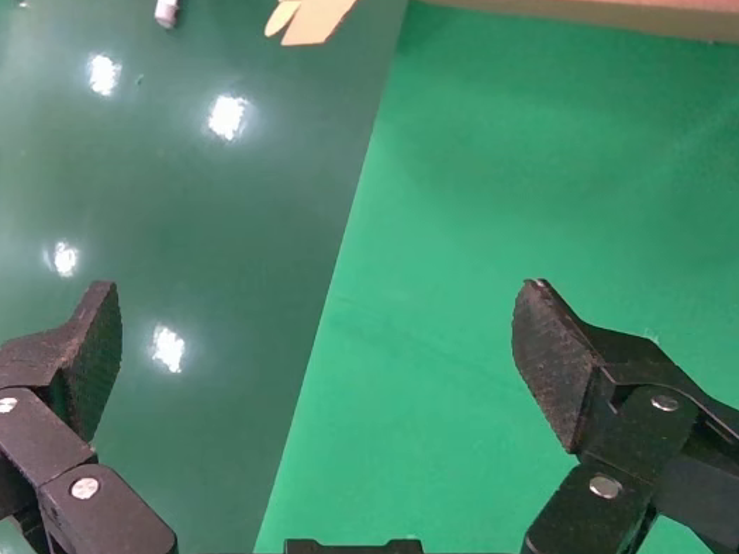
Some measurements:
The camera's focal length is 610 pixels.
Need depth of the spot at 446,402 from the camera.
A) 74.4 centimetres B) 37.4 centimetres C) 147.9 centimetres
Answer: B
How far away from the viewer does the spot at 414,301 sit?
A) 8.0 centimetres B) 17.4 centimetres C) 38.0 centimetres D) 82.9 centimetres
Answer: C
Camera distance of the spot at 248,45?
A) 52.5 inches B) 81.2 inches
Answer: A
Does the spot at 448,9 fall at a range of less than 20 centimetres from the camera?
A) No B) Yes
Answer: A
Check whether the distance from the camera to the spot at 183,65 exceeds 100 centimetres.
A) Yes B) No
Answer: A
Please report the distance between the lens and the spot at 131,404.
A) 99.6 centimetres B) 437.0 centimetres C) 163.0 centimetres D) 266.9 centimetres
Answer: C
